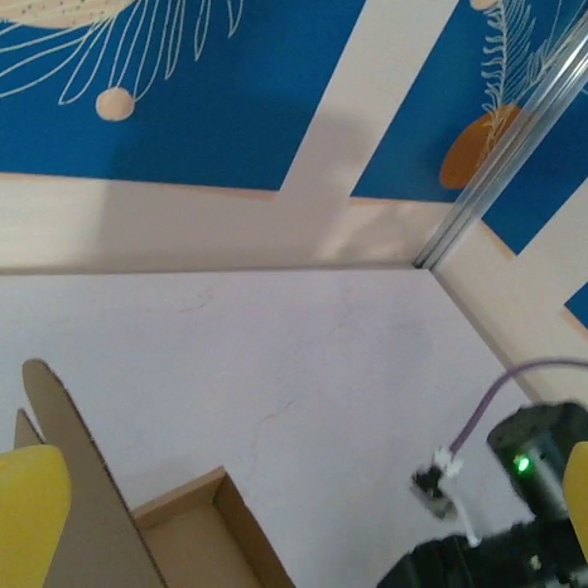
From the end effector's own viewpoint, up or down to point at the box located at (x=193, y=538)?
down
The box located at (x=193, y=538), left or right of the fingertips, and how much?
left 10.2 cm
